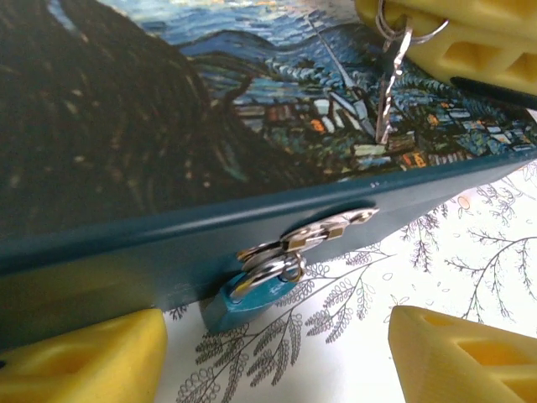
Please state the horizontal and vertical adjustment that aligns the gripper's axis with the slim silver key at column 386, row 96. Use a full sentence.
The planar move that aligns the end effector with the slim silver key at column 386, row 96 is 2.3 cm to the right and 6.1 cm up.
you're the gripper. is the hasp at column 336, row 228 less than 2.4 cm from your fingertips?
Nope.
Compute the distance from the fingertips to the small bluish padlock at column 252, row 295. Use a full sentence.
The Euclidean distance from the gripper fingertips to the small bluish padlock at column 252, row 295 is 1.3 cm.
Estimate depth: the slim silver key at column 386, row 96. Use a full sentence.
Relative to the camera, the slim silver key at column 386, row 96 sits at a depth of 7.1 cm.
